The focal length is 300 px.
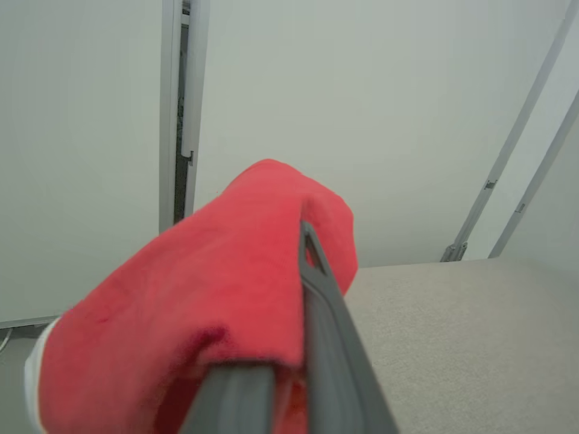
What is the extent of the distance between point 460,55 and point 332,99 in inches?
15.46

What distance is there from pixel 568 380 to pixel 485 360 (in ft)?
0.49

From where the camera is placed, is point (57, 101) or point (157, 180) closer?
point (57, 101)

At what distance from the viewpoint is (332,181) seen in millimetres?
819

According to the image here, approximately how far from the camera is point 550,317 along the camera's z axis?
0.57m

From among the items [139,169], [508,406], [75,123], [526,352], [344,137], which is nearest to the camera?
[508,406]

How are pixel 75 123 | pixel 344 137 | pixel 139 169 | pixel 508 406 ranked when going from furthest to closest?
pixel 344 137, pixel 139 169, pixel 75 123, pixel 508 406

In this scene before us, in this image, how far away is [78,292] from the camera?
0.70 meters

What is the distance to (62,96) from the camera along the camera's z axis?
1.643 ft

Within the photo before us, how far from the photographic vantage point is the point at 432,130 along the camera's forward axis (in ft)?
2.84

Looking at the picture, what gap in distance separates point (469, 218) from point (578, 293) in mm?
528

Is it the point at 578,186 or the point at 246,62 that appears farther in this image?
the point at 578,186

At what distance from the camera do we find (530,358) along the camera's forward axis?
0.46 metres

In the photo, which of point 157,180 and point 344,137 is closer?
point 157,180

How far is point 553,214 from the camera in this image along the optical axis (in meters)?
0.88

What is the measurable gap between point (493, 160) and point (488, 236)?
28.4 cm

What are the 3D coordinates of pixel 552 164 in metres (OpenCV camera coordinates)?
(0.817, -0.164, 0.879)

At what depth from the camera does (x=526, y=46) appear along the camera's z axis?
83.0cm

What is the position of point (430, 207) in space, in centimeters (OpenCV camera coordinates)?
(51.4, -3.5, 106.6)

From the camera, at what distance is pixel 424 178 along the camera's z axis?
3.182 ft

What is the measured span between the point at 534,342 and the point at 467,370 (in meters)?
0.19

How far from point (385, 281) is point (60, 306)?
75.7 centimetres

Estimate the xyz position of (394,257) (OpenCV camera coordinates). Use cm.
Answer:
(40.4, 15.4, 113.3)
